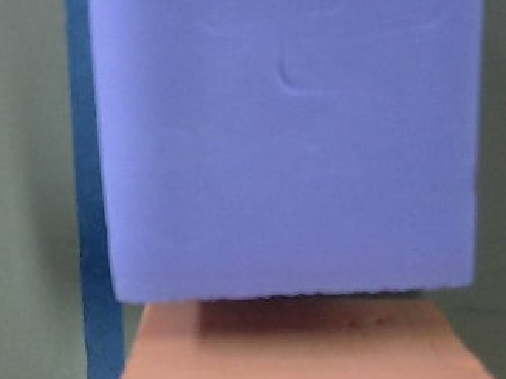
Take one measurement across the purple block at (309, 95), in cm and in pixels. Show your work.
Physical span ~ 5.6 cm
Edges: (96, 105), (480, 87)
Span in the image = sqrt((480 - 96)**2 + (105 - 87)**2) = 384 px
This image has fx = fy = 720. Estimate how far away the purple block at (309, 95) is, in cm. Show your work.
Depth = focal length * physical span / span in the image = 720 * 5.6 / 384 = 10.5 cm
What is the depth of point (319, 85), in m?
0.103
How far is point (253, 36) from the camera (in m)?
0.102
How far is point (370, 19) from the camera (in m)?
0.101
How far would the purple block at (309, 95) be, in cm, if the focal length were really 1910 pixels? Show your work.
Depth = focal length * physical span / span in the image = 1910 * 5.6 / 384 = 27.9 cm
